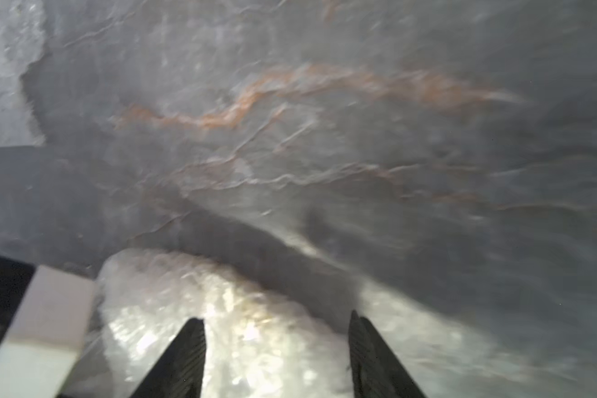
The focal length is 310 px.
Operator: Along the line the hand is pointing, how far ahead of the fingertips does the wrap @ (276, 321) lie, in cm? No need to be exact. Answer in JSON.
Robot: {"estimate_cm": 2}
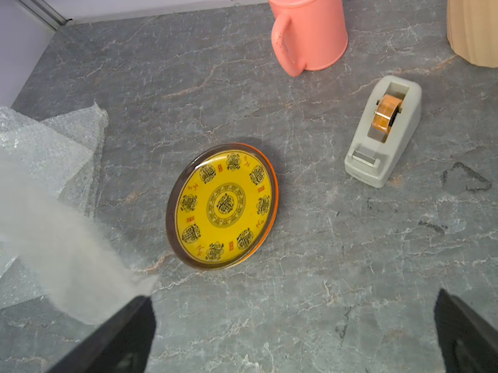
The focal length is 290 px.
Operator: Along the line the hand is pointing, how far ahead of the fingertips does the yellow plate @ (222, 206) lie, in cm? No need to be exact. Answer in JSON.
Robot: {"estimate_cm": 24}
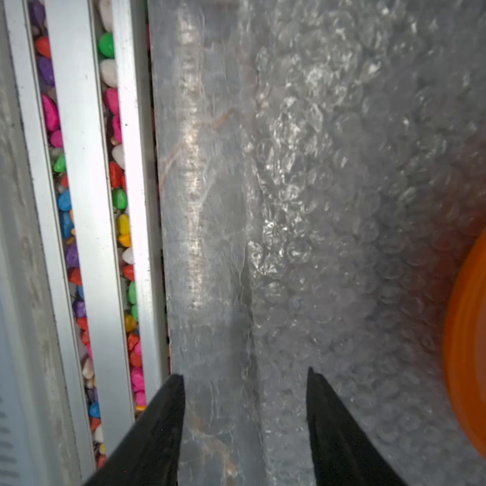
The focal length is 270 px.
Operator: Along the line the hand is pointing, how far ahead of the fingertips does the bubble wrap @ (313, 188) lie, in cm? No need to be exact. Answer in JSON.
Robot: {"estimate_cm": 5}
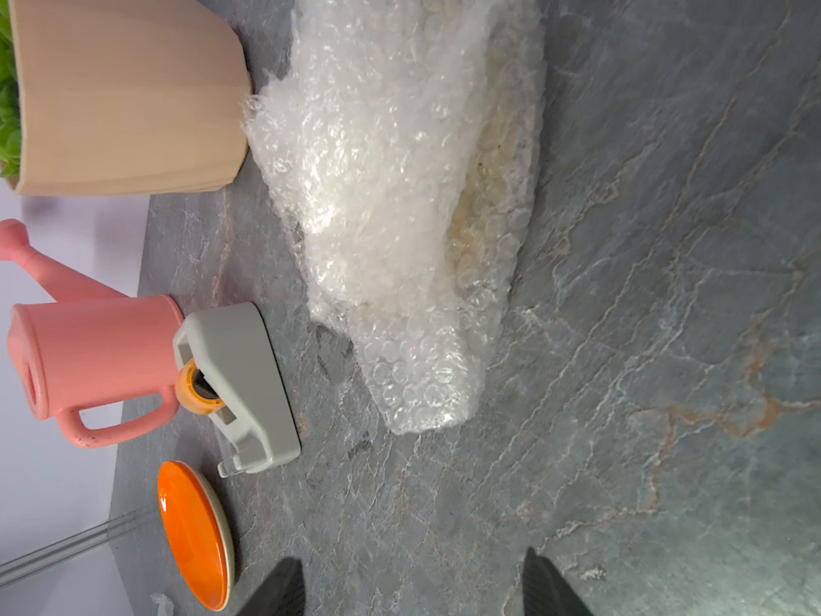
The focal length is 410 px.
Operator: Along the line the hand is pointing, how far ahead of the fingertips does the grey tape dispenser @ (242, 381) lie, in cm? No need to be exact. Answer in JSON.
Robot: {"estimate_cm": 18}
